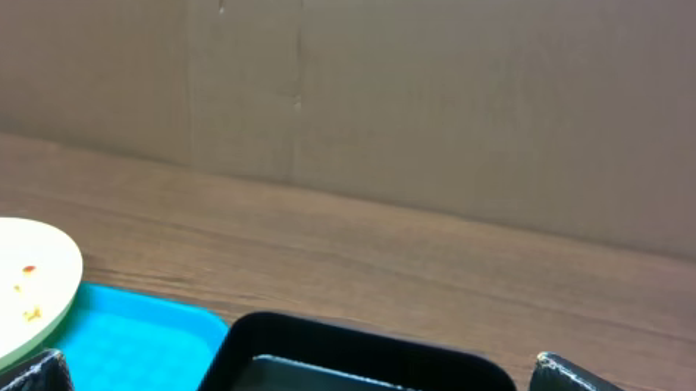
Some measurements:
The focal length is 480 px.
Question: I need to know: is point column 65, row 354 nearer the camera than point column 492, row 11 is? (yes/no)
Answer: Yes

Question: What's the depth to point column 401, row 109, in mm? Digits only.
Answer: 590

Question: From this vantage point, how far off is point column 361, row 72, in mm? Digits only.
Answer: 580

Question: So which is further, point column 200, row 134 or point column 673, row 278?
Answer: point column 200, row 134

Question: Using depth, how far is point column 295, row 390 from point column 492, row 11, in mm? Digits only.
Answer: 435

